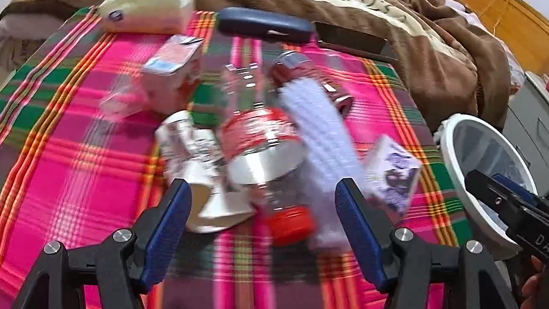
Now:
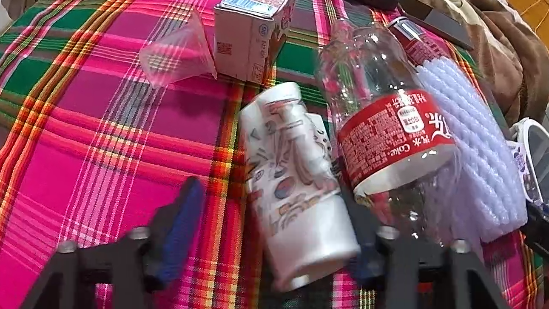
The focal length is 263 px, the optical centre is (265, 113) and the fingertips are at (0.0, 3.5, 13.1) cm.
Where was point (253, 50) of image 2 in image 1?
[166, 95]
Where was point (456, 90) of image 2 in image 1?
[306, 102]
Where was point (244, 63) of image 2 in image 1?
[164, 103]
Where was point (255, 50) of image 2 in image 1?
[167, 95]
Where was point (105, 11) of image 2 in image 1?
[79, 69]
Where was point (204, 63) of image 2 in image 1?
[143, 104]
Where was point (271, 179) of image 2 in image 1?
[173, 171]
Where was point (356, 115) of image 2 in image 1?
[223, 127]
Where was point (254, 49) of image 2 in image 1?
[166, 95]
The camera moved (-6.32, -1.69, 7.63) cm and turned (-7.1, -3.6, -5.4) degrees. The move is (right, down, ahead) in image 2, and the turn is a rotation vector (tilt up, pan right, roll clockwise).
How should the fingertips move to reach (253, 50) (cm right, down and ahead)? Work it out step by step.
In image 1: (166, 95)
Lens distortion: too large to triangulate
Depth by eye ≈ 15.0 cm
Right of the camera = (x - centre x) * depth / focal length = (253 - 265) * 15.0 / 263 = -0.7 cm
Down from the camera = (y - centre y) * depth / focal length = (50 - 113) * 15.0 / 263 = -3.6 cm
From the fingertips = (right, down, depth) - fingertips = (-0.7, -3.6, 15.0) - (0.0, 3.5, 13.1) = (-0.7, -7.1, 1.9) cm
Would the fingertips close on that exact spot? no
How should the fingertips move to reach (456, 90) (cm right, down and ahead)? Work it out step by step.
In image 1: (306, 102)
Lens distortion: too large to triangulate
Depth by eye ≈ 12.1 cm
Right of the camera ≈ 10.9 cm
Down from the camera ≈ -1.3 cm
From the fingertips = (right, down, depth) - fingertips = (10.9, -1.3, 12.1) - (0.0, 3.5, 13.1) = (10.9, -4.8, -1.0) cm
Would the fingertips close on that exact spot? no
